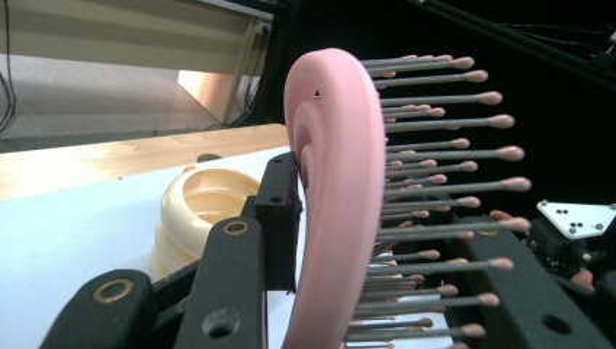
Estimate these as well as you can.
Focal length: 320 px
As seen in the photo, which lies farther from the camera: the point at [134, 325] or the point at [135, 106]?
The point at [135, 106].
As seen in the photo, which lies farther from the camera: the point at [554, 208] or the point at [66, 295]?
The point at [554, 208].
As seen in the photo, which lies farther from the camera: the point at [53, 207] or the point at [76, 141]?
The point at [76, 141].
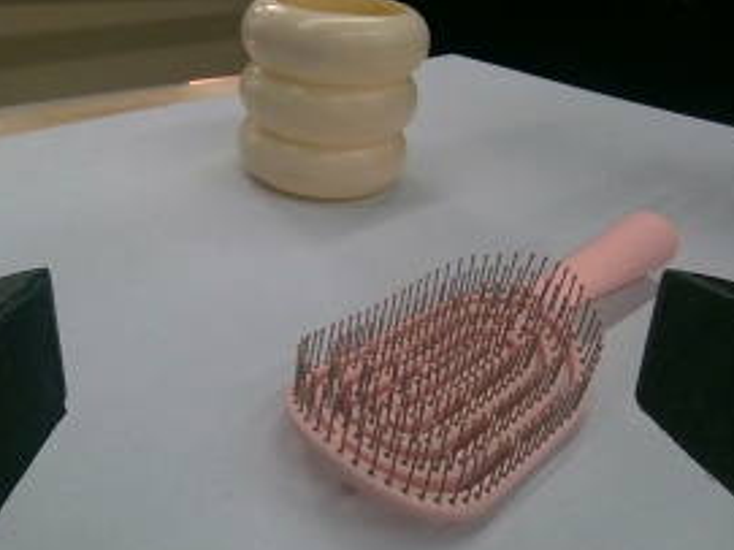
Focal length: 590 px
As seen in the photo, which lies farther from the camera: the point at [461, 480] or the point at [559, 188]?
The point at [559, 188].
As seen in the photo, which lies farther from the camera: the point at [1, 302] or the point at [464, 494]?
The point at [464, 494].
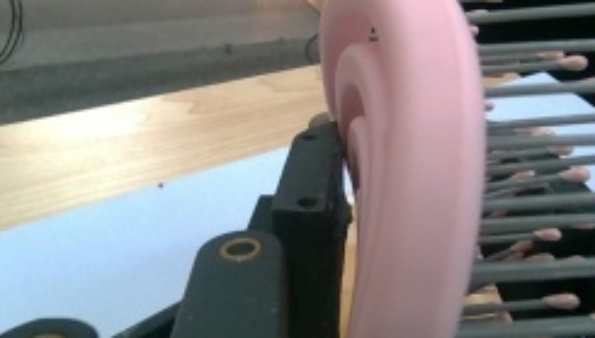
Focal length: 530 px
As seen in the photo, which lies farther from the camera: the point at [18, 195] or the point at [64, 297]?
The point at [18, 195].
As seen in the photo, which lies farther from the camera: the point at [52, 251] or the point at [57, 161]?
The point at [57, 161].
